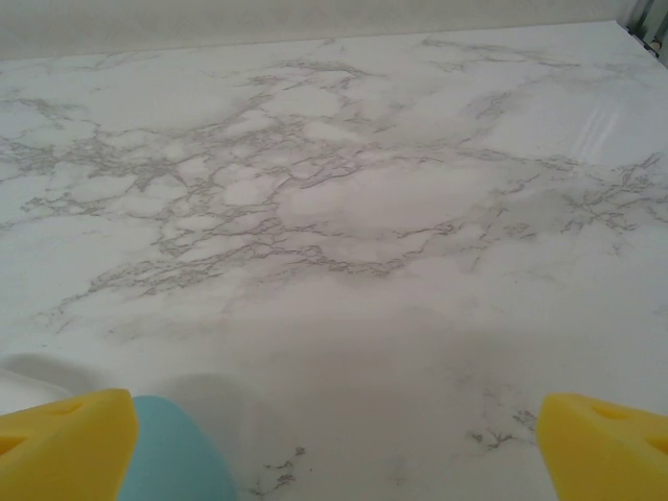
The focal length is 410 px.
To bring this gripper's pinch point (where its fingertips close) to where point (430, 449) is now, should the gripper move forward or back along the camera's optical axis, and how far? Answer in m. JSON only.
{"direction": "forward", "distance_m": 0.058}

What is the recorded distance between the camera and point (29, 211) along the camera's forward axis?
24.6 centimetres

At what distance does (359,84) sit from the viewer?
319mm

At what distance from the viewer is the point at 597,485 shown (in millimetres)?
73

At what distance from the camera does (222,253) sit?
0.22 metres

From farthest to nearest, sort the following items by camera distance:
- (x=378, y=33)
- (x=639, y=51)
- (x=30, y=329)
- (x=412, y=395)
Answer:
(x=378, y=33), (x=639, y=51), (x=30, y=329), (x=412, y=395)

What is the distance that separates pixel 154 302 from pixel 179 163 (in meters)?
0.11

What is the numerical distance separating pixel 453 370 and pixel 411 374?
1.8cm

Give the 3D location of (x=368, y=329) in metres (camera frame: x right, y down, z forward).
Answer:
(0.015, 0.036, 0.185)

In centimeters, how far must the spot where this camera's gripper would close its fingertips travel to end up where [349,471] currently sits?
7.2

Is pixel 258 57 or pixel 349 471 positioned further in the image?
pixel 258 57

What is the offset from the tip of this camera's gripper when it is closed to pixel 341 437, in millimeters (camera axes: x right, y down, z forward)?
(1, 37, 63)

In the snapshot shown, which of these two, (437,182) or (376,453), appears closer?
(376,453)

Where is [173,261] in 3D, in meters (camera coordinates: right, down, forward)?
(-0.086, 0.006, 0.216)

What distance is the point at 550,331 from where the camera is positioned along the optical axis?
17.9 cm

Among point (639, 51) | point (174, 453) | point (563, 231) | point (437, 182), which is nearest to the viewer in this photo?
point (174, 453)

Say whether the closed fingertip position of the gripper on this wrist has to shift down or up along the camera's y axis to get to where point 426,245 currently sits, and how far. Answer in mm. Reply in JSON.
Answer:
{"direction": "up", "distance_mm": 38}

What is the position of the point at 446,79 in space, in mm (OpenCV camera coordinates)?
(86, -133, 316)

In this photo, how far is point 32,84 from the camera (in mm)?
348

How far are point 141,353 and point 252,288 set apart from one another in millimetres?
57

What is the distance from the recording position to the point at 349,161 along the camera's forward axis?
0.26m

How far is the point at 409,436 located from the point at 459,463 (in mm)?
20

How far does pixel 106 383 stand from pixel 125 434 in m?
0.10

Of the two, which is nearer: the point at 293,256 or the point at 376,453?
the point at 376,453

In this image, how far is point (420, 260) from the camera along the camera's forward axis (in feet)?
0.68

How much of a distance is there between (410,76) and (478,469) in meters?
0.28

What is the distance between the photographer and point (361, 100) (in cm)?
30.3
